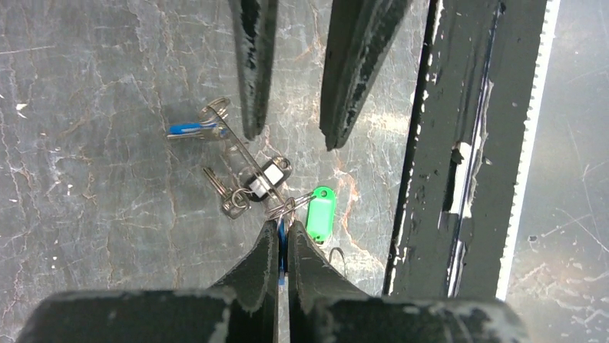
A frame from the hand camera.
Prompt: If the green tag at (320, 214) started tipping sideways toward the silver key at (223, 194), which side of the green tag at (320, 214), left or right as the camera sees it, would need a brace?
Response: left

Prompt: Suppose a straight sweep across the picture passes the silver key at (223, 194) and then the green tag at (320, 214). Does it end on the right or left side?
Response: right

